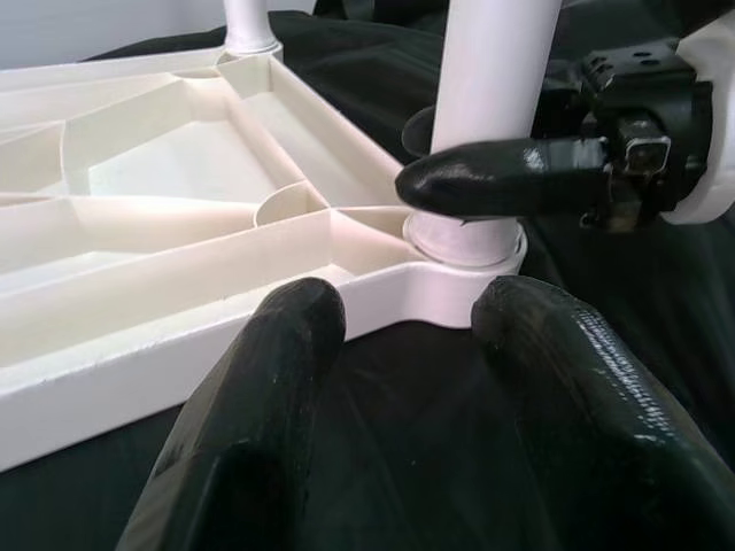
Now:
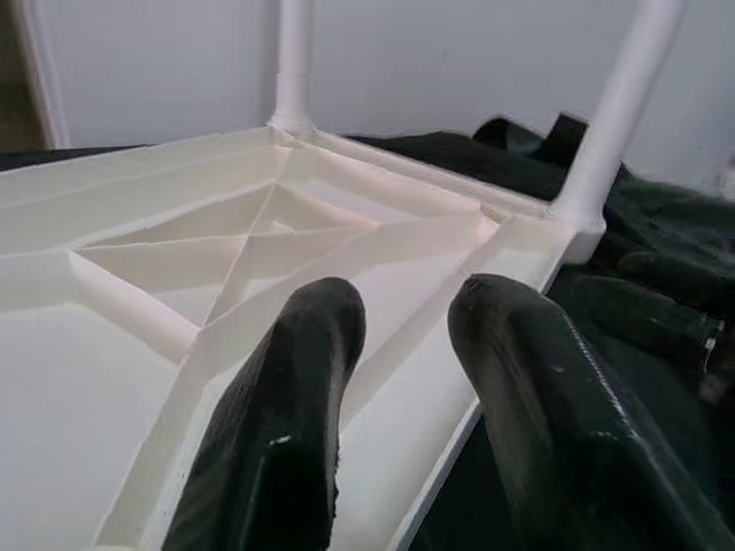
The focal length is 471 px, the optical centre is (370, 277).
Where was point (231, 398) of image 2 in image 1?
on the gripper
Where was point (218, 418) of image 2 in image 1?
on the gripper
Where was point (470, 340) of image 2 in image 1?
on the gripper
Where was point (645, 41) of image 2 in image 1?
out of view
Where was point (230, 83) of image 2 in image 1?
out of view
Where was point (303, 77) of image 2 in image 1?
out of view
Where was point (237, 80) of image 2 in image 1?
out of view
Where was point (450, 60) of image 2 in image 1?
out of view
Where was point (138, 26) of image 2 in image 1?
out of view
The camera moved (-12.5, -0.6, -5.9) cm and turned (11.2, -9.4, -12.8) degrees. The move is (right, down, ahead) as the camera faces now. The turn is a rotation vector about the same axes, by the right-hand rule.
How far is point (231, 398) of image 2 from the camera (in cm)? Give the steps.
In image 1: it moves with the camera, so can't triangulate
Estimated depth ~ 6.6 cm
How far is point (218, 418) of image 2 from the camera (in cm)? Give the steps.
In image 1: it moves with the camera, so can't triangulate
Estimated depth ~ 6.6 cm
